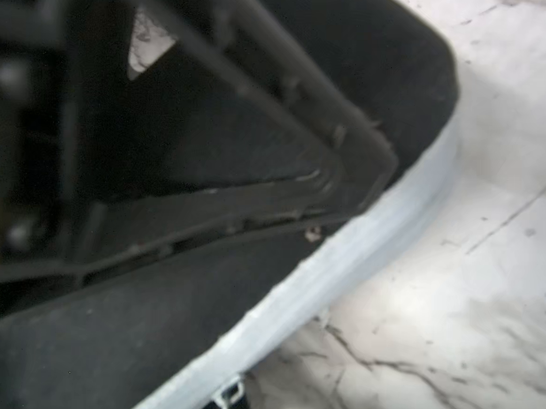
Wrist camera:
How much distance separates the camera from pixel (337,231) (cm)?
7.4 cm
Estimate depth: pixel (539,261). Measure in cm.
10.0 cm
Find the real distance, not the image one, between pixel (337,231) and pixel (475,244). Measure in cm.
5.4 cm
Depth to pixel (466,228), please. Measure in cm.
10.5 cm
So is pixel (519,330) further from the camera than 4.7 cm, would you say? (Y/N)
Y
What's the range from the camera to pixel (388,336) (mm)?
97 mm
